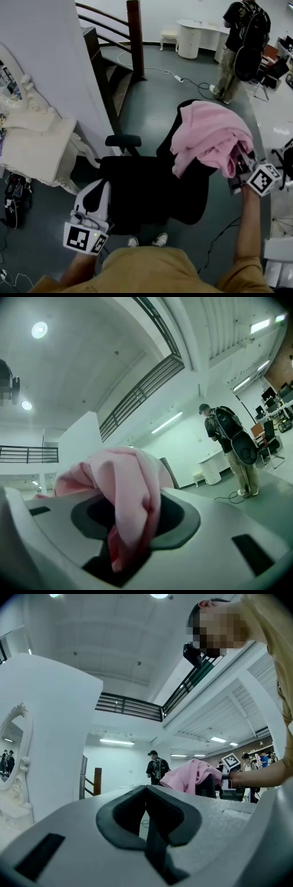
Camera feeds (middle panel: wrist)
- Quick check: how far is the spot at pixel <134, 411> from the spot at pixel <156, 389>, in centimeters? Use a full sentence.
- In the real scene, the spot at pixel <134, 411> and the spot at pixel <156, 389> are separated by 96.0 centimeters, point to point.
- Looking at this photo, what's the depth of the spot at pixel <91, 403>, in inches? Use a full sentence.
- In camera coordinates, the spot at pixel <91, 403> has a depth of 188.9 inches.
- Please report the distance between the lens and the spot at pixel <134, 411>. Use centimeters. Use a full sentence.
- Looking through the camera, the spot at pixel <134, 411> is about 267.0 centimeters away.
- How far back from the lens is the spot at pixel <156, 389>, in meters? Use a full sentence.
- The depth of the spot at pixel <156, 389> is 2.323 meters.
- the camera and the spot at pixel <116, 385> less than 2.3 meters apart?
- No
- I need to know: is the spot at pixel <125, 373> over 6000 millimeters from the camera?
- No
